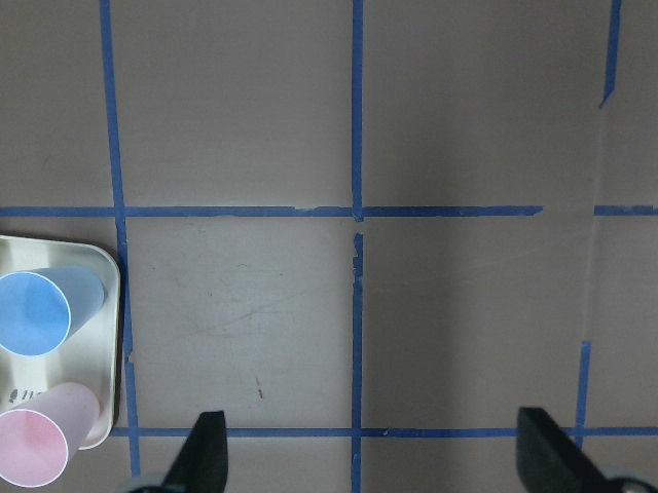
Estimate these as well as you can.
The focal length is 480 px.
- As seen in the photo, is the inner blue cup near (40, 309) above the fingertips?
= Yes.
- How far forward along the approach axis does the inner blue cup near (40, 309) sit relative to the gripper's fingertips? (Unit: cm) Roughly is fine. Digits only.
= 30
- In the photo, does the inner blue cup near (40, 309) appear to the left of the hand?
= Yes.
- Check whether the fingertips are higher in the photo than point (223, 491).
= Yes.
